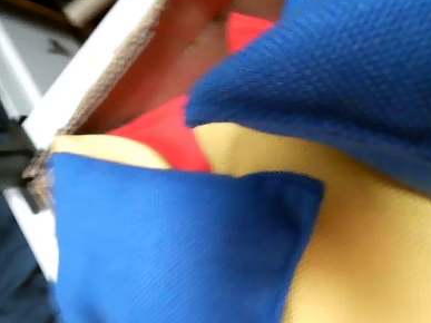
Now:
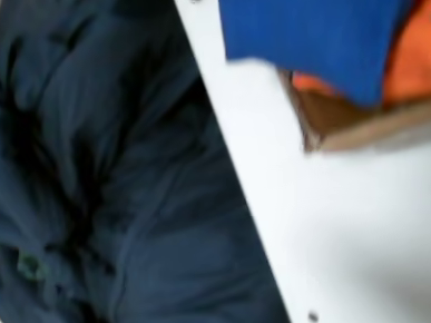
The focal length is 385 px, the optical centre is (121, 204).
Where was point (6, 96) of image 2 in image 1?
out of view
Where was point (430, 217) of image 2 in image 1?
out of view
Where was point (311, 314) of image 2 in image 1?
out of view
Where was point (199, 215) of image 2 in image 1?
out of view
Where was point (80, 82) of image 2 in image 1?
out of view
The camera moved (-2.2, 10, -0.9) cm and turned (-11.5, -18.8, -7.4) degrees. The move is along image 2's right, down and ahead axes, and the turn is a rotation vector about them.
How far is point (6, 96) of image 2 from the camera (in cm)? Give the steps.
Same point in image 1: out of view, so can't triangulate
Estimated depth: about 60.6 cm
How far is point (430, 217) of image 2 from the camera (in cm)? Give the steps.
Same point in image 1: out of view, so can't triangulate
Estimated depth: about 21.4 cm
